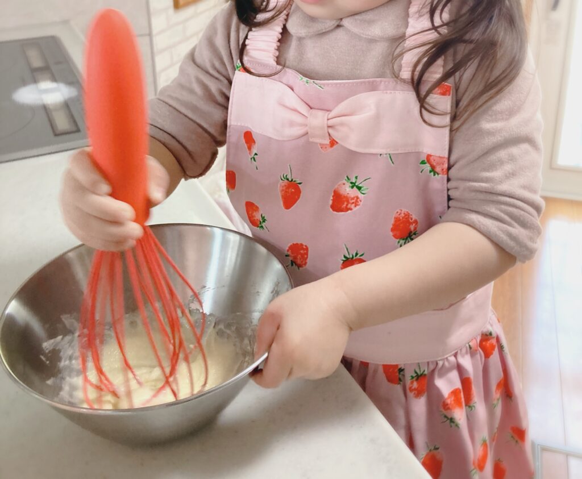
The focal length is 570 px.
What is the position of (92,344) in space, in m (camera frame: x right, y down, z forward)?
(-0.17, 0.09, 0.48)

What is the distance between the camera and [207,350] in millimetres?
557

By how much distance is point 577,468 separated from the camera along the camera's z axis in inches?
45.8

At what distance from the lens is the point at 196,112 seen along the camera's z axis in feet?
2.17

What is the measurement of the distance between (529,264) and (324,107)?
1.33m

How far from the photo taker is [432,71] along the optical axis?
1.75ft

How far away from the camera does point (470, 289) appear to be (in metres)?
0.54

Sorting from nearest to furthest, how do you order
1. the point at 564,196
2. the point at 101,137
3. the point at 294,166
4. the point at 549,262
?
the point at 101,137, the point at 294,166, the point at 549,262, the point at 564,196

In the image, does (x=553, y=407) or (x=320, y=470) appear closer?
(x=320, y=470)

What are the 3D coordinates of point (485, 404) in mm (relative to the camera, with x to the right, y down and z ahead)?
(252, 214, 743)

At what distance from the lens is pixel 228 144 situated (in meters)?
0.66

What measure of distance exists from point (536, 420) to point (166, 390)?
3.39ft

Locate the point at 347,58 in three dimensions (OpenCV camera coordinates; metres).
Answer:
(0.06, -0.19, 0.59)

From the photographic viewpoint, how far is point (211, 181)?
4.91 ft

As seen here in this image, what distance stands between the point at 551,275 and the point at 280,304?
1.43 metres

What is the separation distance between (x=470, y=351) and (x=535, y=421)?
0.70m

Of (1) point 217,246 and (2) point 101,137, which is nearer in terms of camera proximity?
(2) point 101,137

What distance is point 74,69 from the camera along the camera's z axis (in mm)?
1086

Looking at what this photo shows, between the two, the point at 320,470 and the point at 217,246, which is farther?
the point at 217,246

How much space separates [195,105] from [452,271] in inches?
13.6

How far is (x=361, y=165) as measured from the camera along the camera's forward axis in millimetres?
594

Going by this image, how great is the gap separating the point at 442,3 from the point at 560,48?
1543mm

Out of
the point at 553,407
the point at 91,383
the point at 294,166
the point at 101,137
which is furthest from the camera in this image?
the point at 553,407
